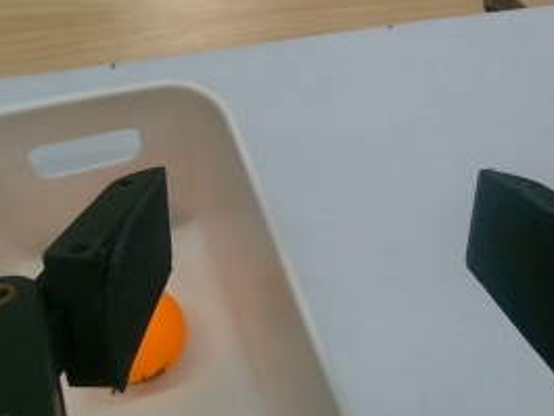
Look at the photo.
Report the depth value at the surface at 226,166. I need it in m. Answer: 0.169 meters.
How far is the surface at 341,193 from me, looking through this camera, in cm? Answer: 26.8 centimeters.
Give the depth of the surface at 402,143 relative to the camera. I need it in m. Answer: 0.293 meters.
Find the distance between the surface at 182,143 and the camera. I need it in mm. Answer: 183 millimeters.
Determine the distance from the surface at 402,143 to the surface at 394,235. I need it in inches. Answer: 2.6 inches.
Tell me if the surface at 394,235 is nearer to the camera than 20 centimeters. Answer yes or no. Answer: No.
